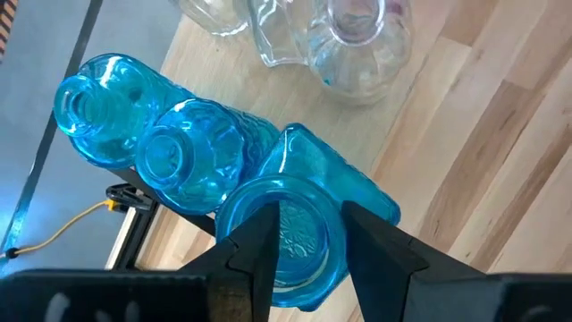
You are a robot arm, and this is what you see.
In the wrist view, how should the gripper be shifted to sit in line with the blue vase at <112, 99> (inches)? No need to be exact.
left: 4 inches and up: 1 inch
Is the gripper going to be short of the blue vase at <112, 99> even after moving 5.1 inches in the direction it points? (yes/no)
no
